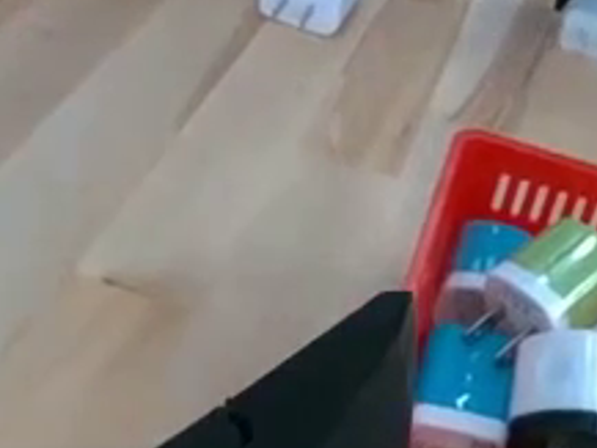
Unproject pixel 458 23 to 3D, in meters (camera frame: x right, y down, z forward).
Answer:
(0.083, -0.106, 0.463)

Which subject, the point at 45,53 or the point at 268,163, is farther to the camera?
the point at 45,53

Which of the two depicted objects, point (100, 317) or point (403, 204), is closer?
point (100, 317)

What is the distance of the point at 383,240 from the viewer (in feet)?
1.139

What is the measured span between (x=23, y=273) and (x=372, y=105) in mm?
161

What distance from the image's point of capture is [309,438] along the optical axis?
73 millimetres

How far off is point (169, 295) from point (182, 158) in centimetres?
7.0

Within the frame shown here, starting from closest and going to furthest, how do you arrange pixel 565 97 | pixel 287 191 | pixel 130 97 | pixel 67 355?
1. pixel 67 355
2. pixel 287 191
3. pixel 130 97
4. pixel 565 97

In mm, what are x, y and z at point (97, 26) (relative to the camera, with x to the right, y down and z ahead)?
(-85, -88, 423)

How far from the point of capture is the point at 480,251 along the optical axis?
0.297 meters

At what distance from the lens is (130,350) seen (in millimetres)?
304

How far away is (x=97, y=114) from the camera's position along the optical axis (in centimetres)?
38.1

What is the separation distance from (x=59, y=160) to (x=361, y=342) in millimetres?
286

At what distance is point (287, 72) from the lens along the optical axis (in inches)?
16.32

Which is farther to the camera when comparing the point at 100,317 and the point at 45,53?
the point at 45,53

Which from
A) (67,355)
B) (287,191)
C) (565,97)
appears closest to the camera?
(67,355)

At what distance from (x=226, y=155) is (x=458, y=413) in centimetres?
16.5

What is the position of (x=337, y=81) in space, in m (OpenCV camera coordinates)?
(0.018, -0.065, 0.415)

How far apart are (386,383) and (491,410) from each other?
16.3cm

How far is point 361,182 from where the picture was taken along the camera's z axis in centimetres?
36.9

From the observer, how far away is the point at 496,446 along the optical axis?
0.784ft

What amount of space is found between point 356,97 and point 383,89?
0.053 ft

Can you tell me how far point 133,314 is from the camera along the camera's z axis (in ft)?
1.028
